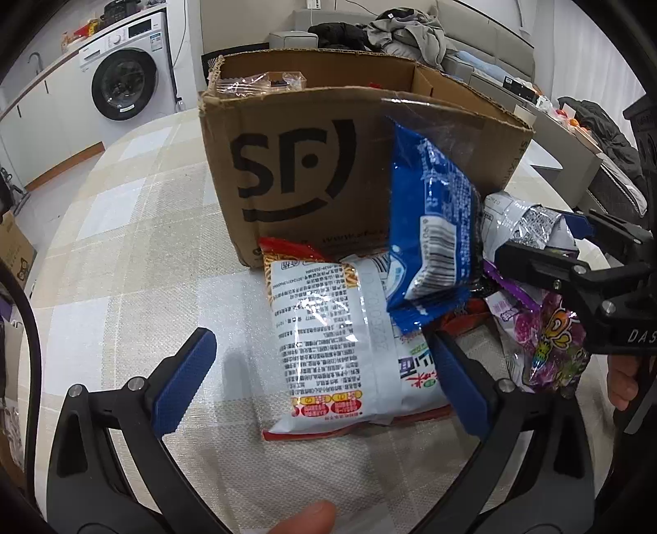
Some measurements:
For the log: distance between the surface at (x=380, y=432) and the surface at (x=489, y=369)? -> Around 3.6 inches
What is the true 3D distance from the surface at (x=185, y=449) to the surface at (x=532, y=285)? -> Around 9.0 inches
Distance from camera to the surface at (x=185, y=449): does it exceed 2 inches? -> Yep
